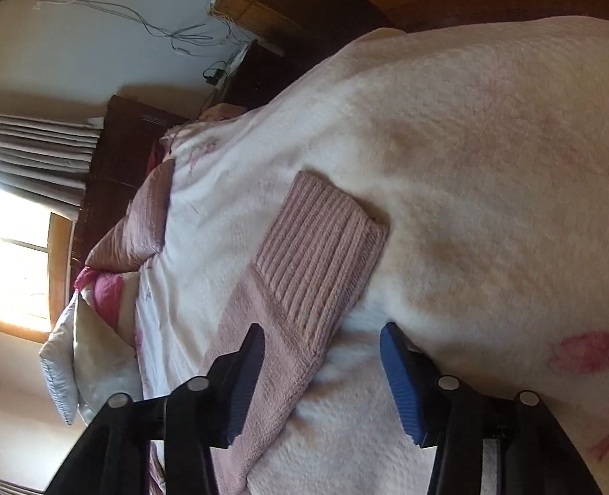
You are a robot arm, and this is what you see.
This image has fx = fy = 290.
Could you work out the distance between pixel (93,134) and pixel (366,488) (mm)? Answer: Straight line: 1839 mm.
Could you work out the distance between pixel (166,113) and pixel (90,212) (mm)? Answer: Straight line: 735 mm.
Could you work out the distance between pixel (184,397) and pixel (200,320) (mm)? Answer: Straight line: 339 mm.
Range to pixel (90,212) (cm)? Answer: Looks like 132.0 cm.
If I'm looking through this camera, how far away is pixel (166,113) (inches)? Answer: Looks like 54.8 in.
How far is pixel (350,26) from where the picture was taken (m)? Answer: The depth is 1.339 m.
